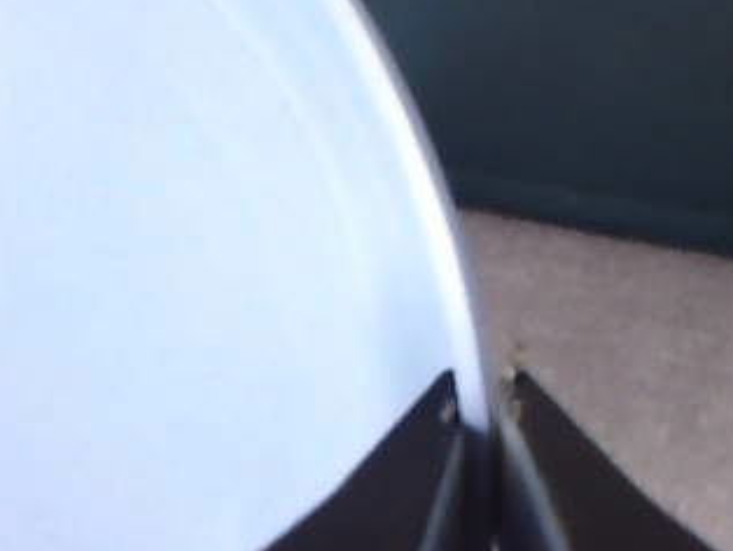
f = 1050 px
How much distance lies between the point at <358, 360> and the blue plate at <45, 173>, point to point, in cm? Just the number.
=> 6.4
Distance of the point at <227, 206> from the lens, in cm? Just the number.
=> 16.6
Work out how far the point at <229, 180> is from the camera's viewpoint. In cm, please. Just the number.
=> 16.4
How far back from the lens is the blue plate at <45, 173>, in cm? Just the number.
=> 18.1
